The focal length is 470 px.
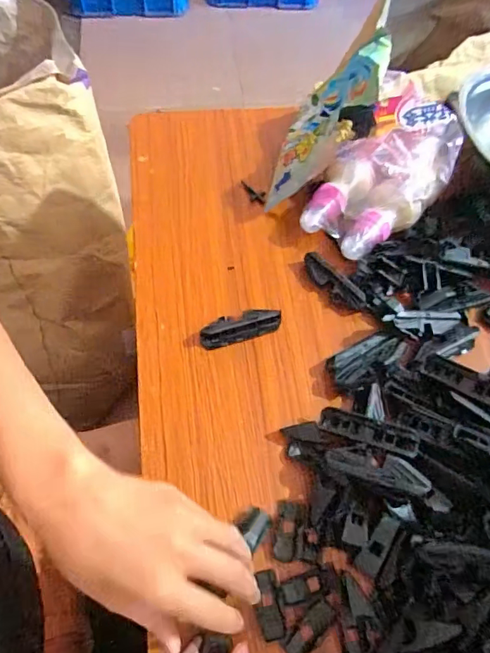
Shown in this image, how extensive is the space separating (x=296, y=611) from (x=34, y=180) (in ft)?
1.957

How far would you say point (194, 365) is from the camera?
1.327ft

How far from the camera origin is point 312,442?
366 millimetres

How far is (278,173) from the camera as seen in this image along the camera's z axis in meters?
0.473

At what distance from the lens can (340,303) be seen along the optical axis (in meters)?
0.434

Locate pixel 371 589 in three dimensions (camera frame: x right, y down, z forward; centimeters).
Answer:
(8.6, 17.9, 32.2)

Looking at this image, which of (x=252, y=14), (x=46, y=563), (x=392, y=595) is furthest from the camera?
(x=252, y=14)

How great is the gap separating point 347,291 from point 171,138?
0.262 meters

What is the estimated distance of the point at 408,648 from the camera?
300mm

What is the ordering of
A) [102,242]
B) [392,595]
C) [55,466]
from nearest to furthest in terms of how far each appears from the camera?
[55,466], [392,595], [102,242]

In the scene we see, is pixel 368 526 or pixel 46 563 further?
pixel 46 563

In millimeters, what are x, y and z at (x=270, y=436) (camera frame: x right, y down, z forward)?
(21, 88, 379)

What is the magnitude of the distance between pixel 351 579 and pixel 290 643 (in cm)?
5.7

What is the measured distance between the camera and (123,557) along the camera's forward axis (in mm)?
245

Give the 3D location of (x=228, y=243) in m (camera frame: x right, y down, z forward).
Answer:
(-0.016, -0.081, 0.461)

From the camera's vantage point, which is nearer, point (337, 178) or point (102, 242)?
point (337, 178)

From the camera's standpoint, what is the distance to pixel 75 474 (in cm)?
26.5

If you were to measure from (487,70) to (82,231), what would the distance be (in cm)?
55.2

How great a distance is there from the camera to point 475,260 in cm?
44.9

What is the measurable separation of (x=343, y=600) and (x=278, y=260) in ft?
0.938

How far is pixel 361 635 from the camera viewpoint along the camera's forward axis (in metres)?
0.311

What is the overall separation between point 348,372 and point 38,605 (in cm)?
33.2

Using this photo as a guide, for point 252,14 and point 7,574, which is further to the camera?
point 252,14
